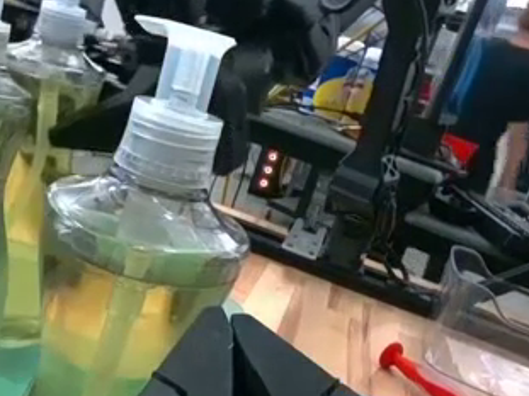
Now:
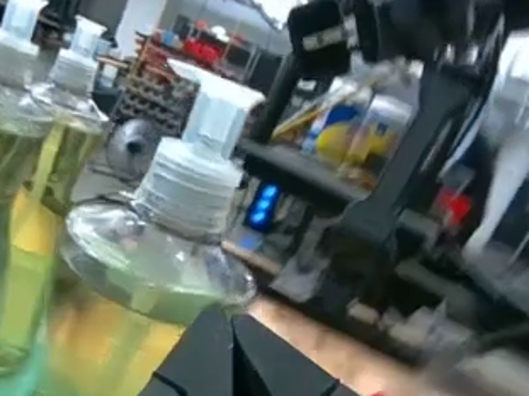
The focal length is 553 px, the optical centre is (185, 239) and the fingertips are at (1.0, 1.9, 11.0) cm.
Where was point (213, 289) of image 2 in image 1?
[205, 246]
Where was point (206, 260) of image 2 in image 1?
[194, 218]
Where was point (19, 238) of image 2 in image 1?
[17, 224]
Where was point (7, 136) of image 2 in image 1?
out of view
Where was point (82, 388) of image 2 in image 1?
[83, 362]
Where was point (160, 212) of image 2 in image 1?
[141, 174]
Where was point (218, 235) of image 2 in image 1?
[204, 191]
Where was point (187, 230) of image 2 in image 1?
[171, 189]
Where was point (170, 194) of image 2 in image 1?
[149, 154]
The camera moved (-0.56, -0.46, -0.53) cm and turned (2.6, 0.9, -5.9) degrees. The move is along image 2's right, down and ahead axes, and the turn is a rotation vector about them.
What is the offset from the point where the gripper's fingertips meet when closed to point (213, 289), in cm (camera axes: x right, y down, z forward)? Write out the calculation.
In image 1: (205, 246)
Lens distortion: small
Corrected for the turn = (205, 246) rotated by (-2.6, -0.9, 5.9) degrees = (194, 273)
Disparity in x = 194 - 213 = -19 px
Pixels from centre = 194 - 185 = 9 px
Depth = (focal length * move right - pixels from centre * move ahead) / disparity = (553 * (-0.56) - 9 * (-0.53)) / (-19) = (-309.68 - (-4.77)) / (-19) = -304.91 / (-19) = 16.0 cm
Right of the camera = (x - centre x) * depth / focal length = (213 - 185) * 16.0 / 553 = 0.8 cm
Down from the camera = (y - centre y) * depth / focal length = (289 - 239) * 16.0 / 553 = 1.4 cm
Offset = (right, down, depth) - fingertips = (0.8, 1.4, 16.0) - (1.0, 1.9, 11.0) = (-0.2, -0.5, 5.0) cm
Would the fingertips close on that exact spot? no
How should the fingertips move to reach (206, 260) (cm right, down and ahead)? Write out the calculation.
In image 1: (194, 218)
Lens distortion: small
Corrected for the turn = (194, 218) rotated by (-2.6, -0.9, 5.9) degrees = (186, 244)
Disparity in x = 186 - 206 = -20 px
Pixels from centre = 186 - 185 = 1 px
Depth = (focal length * move right - pixels from centre * move ahead) / disparity = (553 * (-0.56) - 1 * (-0.53)) / (-20) = (-309.68 - (-0.53)) / (-20) = -309.15 / (-20) = 15.5 cm
Right of the camera = (x - centre x) * depth / focal length = (206 - 185) * 15.5 / 553 = 0.6 cm
Down from the camera = (y - centre y) * depth / focal length = (260 - 239) * 15.5 / 553 = 0.6 cm
Offset = (right, down, depth) - fingertips = (0.6, 0.6, 15.5) - (1.0, 1.9, 11.0) = (-0.4, -1.3, 4.5) cm
Would the fingertips close on that exact spot? no
